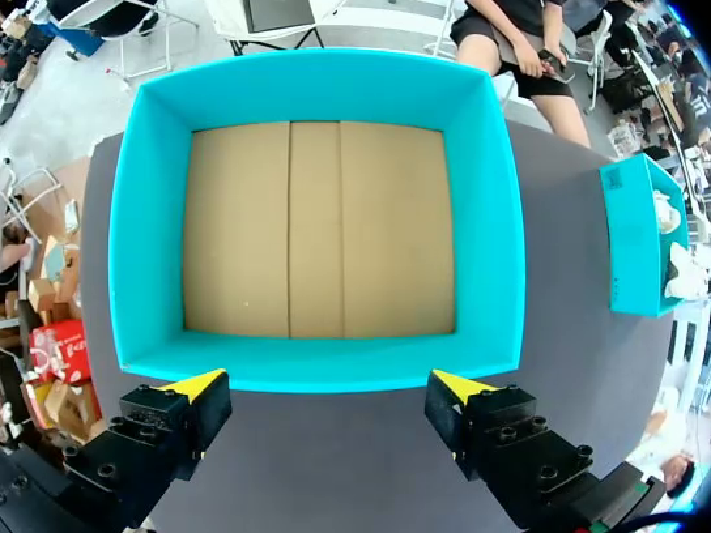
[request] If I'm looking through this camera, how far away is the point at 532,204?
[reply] ~0.369 metres
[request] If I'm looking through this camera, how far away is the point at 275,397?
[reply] ~0.325 metres
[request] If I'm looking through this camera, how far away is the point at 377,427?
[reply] ~0.339 metres
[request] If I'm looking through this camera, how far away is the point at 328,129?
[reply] ~0.331 metres
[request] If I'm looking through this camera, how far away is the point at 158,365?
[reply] ~0.193 metres
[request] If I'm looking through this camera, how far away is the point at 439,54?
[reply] ~1.087 metres
